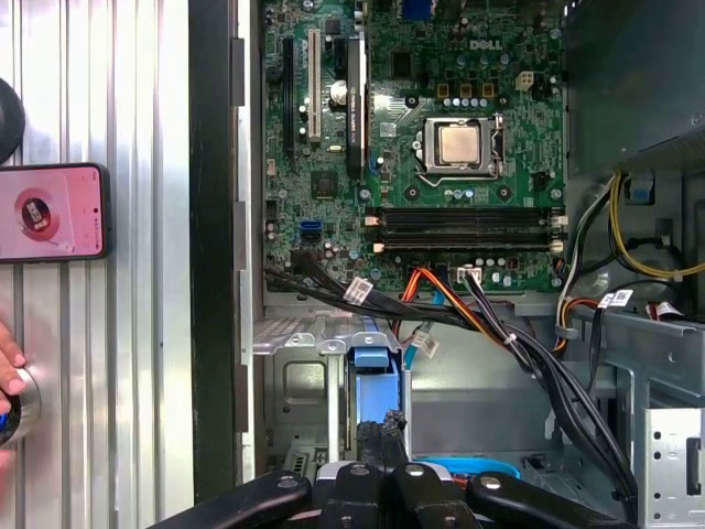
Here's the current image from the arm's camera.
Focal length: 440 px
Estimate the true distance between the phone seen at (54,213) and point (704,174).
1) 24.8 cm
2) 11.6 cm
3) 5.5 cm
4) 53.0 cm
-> 4
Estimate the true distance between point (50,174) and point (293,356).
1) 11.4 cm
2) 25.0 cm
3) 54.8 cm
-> 2
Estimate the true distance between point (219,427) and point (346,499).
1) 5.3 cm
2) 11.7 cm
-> 2
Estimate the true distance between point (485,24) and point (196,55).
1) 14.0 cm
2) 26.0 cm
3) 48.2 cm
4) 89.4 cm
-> 2
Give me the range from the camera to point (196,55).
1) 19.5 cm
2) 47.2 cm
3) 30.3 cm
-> 1
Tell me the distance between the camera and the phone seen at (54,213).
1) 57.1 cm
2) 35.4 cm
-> 2
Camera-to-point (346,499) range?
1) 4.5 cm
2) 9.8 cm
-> 2
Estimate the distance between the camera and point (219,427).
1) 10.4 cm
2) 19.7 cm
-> 2
